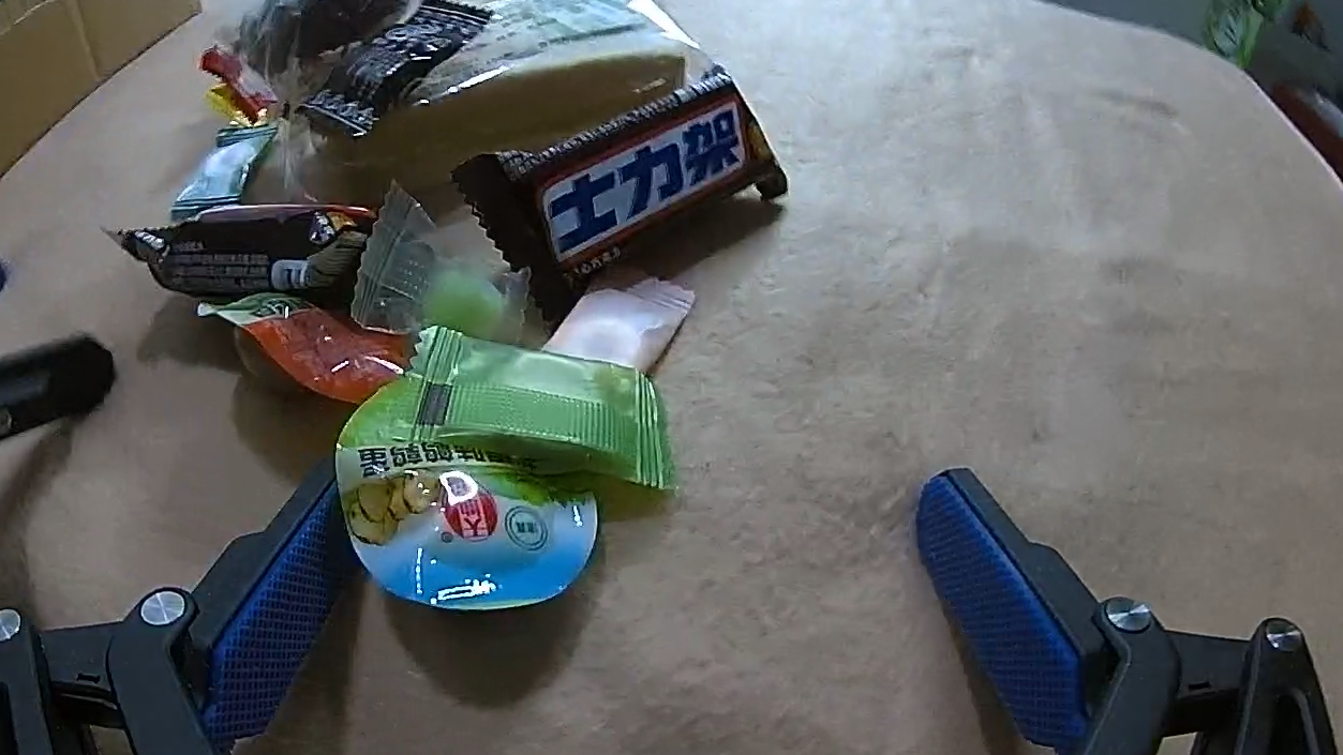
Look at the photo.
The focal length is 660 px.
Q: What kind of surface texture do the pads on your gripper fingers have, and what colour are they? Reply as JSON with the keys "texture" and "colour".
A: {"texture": "fine grid", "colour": "blue"}
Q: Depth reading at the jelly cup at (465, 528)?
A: 3.4 inches.
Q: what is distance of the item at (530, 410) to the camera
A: 4.1 inches.
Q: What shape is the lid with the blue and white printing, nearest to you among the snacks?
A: Rounded, roughly circular
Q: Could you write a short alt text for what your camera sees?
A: An open robot gripper faces a pile of assorted wrapped snacks and sweets on a light brown surface.
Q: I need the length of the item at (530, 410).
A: 1.8 inches.
